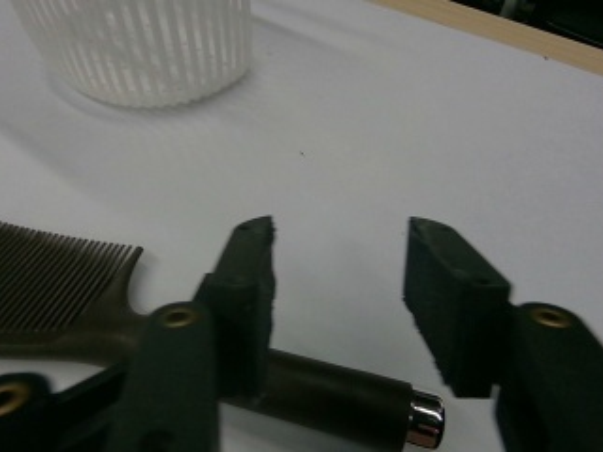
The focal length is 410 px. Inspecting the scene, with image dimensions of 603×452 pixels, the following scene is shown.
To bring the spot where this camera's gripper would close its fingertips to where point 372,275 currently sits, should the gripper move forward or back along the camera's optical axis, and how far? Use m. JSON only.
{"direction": "forward", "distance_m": 0.046}

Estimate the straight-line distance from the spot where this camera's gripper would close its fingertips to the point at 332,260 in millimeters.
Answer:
50

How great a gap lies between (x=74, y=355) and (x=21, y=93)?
169 millimetres

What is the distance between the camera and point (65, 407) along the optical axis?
6.1cm

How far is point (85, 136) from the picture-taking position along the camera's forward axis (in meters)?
0.204

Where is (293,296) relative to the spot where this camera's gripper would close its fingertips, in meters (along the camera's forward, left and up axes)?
(0.040, 0.013, -0.020)

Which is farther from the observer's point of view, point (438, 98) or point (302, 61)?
point (302, 61)

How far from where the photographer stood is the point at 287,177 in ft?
0.621

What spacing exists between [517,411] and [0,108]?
0.261 metres

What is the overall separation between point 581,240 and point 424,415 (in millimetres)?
115

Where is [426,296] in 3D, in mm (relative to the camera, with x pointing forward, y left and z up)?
(83, -26, -14)

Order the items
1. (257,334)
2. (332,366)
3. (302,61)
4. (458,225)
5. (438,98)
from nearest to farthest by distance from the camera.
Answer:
(257,334) → (332,366) → (458,225) → (438,98) → (302,61)

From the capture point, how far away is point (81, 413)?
64 mm

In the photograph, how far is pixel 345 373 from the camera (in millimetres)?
117

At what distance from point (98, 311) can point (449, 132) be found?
18.0cm

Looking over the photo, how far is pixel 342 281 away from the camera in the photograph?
0.156 meters

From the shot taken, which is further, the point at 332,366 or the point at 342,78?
the point at 342,78

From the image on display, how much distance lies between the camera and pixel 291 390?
0.114 meters

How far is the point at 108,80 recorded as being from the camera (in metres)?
0.200

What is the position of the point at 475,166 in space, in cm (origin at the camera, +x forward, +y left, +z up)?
(19.7, -8.5, 2.9)

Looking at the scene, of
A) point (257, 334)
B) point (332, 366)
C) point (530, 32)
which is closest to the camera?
point (257, 334)

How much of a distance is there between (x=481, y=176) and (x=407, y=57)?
10.4 centimetres

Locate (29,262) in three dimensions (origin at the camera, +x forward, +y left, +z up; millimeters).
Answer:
(152, 101, -14)

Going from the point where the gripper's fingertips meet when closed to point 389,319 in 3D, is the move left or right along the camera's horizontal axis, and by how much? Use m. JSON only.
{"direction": "right", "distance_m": 0.021}

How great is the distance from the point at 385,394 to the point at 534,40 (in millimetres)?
321

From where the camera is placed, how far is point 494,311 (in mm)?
70

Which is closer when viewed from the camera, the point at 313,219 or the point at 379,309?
the point at 379,309
